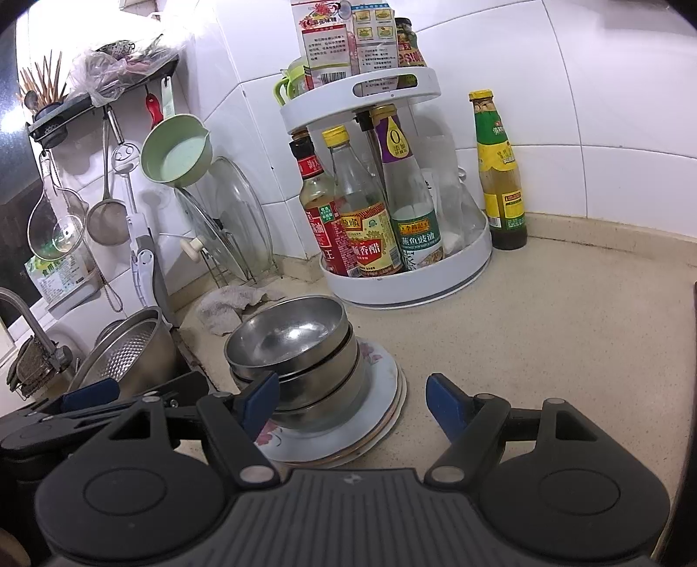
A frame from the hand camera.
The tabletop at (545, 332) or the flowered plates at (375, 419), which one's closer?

The flowered plates.

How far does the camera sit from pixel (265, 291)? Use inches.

24.1 in.

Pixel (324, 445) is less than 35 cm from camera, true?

Yes.

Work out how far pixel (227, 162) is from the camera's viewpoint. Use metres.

0.573 m.

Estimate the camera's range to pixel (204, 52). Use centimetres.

47.1 cm.

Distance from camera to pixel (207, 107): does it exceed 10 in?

Yes.

